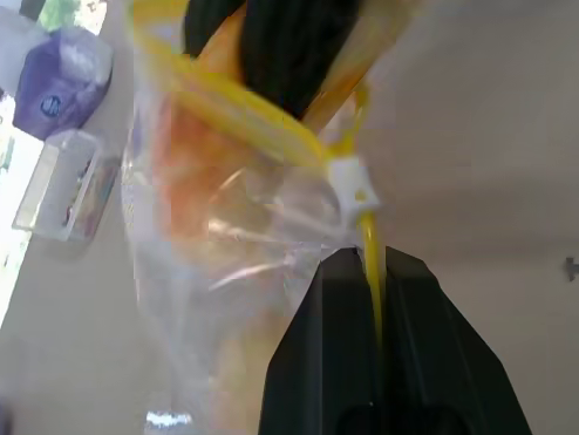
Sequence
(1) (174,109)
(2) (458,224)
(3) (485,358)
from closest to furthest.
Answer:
1. (3) (485,358)
2. (1) (174,109)
3. (2) (458,224)

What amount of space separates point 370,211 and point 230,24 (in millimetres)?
55

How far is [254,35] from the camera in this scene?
0.10 metres

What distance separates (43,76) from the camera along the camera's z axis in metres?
0.43

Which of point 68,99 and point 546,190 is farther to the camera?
point 68,99

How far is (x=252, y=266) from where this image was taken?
0.13 m

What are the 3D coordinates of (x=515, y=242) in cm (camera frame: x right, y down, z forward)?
(6.9, 0.7, 13.6)

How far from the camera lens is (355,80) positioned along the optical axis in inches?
4.44

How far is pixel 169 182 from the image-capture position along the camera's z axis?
129mm

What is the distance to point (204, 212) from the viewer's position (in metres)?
0.13

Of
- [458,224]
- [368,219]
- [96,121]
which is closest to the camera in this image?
[368,219]

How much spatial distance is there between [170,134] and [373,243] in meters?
0.07

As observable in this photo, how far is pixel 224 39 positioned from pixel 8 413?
0.40 meters

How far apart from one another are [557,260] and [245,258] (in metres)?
0.09

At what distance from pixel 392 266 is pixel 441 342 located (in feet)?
0.06

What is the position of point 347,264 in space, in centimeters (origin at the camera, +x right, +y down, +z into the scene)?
(1.0, 0.8, 8.0)

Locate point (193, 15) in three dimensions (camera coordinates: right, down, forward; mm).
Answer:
(-23, -49, 113)

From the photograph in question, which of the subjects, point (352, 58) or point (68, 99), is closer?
point (352, 58)

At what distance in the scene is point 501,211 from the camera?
0.14 meters

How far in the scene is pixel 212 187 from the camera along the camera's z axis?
0.12 metres

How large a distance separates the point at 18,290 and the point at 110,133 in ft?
0.60

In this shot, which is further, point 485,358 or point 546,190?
point 546,190

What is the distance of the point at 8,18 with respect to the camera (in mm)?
426
